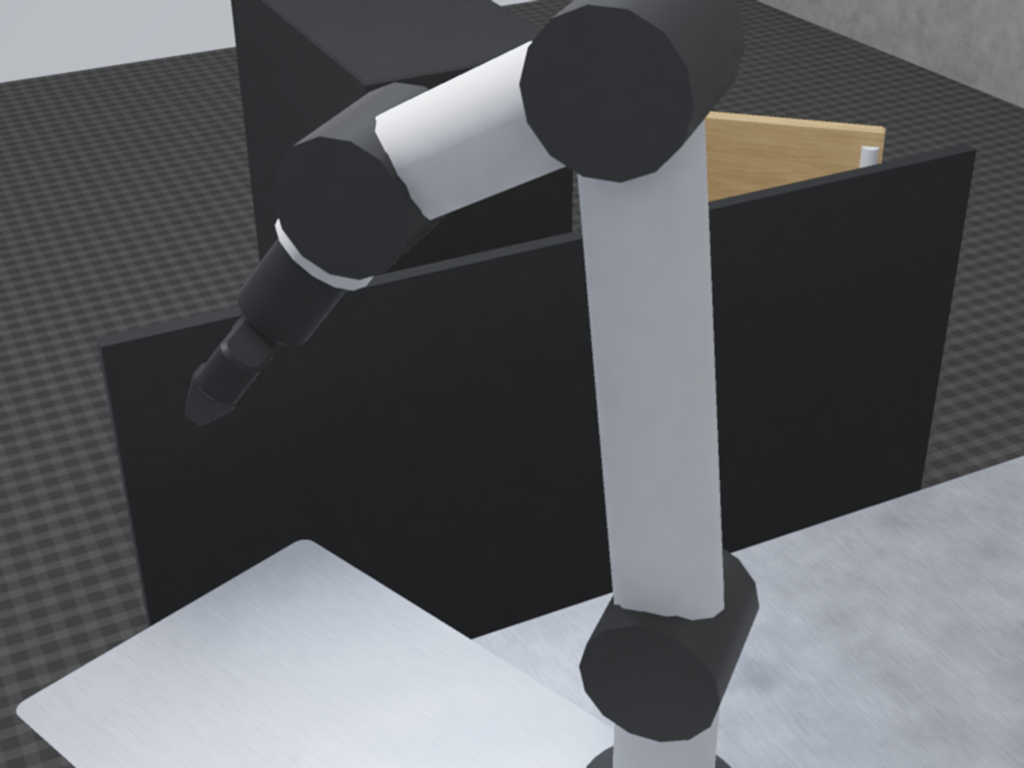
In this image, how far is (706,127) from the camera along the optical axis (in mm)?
2448

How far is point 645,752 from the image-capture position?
1.059 meters

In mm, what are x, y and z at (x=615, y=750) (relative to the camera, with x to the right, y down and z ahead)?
(78, 276, 1095)

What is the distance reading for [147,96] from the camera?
5026 millimetres

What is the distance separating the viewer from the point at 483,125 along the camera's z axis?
0.879m

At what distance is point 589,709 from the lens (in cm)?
126.2

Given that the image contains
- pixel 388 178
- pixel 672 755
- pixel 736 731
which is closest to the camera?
pixel 388 178

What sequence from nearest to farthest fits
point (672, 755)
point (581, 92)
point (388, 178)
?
1. point (581, 92)
2. point (388, 178)
3. point (672, 755)

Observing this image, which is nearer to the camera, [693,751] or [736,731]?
[693,751]

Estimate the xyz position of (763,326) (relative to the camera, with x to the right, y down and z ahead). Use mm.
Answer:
(313, -72, 1809)

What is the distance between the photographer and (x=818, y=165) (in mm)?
2427

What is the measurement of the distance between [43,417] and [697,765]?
2.480 metres

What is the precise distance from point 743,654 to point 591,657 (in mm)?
351

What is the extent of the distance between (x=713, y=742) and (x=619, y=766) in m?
0.074

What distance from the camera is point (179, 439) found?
1508 mm

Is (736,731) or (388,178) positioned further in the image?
(736,731)

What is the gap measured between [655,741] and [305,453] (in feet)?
2.153

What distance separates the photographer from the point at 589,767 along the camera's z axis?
1.155 metres

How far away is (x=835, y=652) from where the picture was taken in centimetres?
132.1

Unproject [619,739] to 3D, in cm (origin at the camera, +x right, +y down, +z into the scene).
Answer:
(8.0, 26.5, 108.0)

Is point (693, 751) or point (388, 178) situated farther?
point (693, 751)

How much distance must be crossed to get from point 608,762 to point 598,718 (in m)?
0.094

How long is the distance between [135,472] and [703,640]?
0.739 m
